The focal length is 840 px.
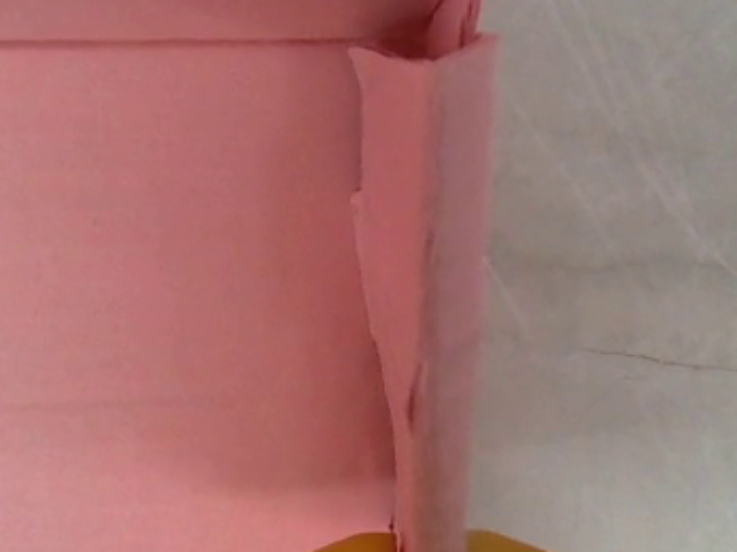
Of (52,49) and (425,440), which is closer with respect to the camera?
(425,440)

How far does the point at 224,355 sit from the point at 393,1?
4.5cm

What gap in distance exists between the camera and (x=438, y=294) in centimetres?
6.7

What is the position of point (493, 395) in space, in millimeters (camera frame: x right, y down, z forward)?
(16, 15, 107)

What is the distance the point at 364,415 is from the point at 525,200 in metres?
0.033

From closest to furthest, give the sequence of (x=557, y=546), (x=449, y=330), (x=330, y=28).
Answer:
(x=449, y=330), (x=330, y=28), (x=557, y=546)

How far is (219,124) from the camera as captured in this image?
94 mm

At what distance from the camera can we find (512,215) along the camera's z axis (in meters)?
0.101

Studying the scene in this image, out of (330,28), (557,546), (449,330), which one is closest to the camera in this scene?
(449,330)

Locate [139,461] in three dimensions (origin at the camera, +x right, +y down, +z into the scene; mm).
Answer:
(-28, 23, 104)

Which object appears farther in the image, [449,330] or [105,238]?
[105,238]

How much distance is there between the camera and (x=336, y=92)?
93 mm

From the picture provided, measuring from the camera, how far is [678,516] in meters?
0.115

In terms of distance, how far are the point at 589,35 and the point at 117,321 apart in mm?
64

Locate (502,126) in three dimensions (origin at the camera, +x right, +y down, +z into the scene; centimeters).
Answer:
(1.6, -1.8, 9.8)

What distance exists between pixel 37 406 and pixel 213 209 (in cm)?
3.2

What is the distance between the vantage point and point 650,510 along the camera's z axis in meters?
0.114

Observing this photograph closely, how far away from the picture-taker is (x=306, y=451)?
105 millimetres

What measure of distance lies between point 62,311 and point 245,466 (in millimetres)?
29

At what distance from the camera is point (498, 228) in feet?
0.331

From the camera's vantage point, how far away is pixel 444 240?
2.58 inches

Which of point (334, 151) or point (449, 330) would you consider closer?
point (449, 330)

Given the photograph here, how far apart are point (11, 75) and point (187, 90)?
0.062ft
